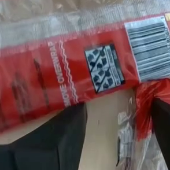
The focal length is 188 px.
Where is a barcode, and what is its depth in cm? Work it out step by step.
Position in the image: (153, 48)
Opposite edges: (145, 20), (160, 78)
Apparent span = √((160 - 145)² + (78 - 20)²) = 60 px
Real span ≈ 3.4 cm
Depth = focal length × real span / apparent span = 188 × 3.4 / 60 = 10.7 cm
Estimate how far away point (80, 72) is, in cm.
9.5
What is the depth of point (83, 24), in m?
0.10
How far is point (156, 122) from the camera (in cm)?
9.7
